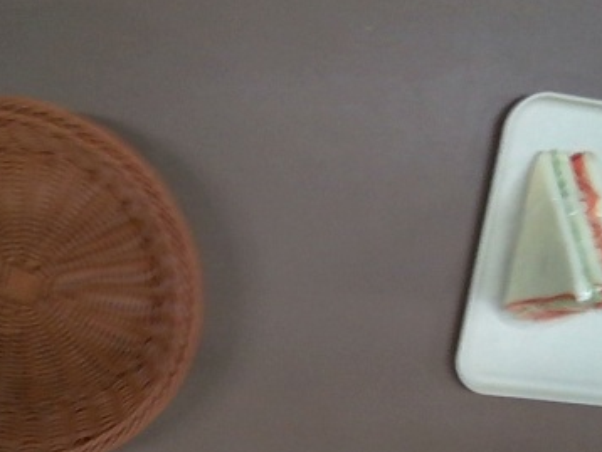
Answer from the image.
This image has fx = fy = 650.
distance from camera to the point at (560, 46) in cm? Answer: 55.8
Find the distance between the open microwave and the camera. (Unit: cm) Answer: not in frame
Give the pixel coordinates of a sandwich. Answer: (562, 237)
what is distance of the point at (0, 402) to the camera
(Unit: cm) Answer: 53.3
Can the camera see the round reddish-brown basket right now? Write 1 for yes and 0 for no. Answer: 1
